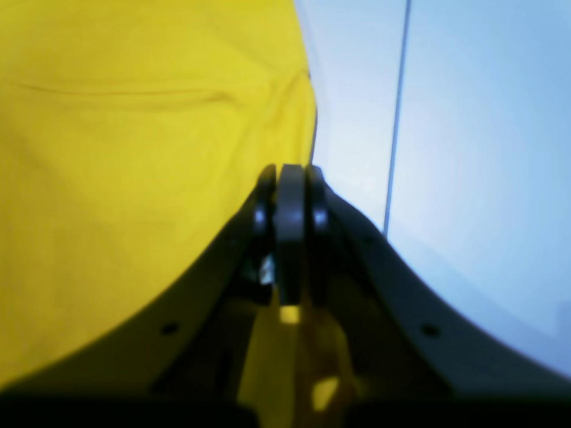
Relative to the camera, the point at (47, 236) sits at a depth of 16.1 cm.
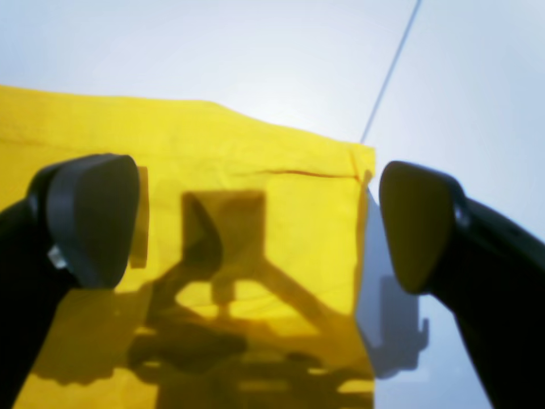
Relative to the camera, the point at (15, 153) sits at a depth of 14.5 cm.
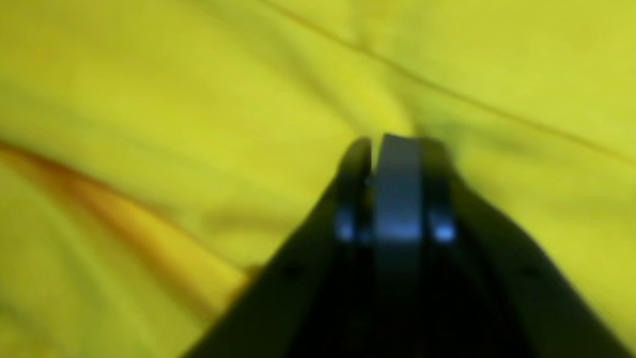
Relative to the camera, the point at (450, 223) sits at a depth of 9.1 cm.
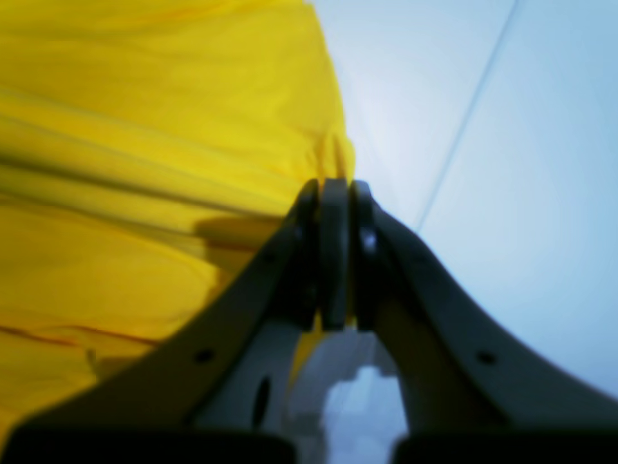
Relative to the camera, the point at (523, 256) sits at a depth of 19.5 cm.
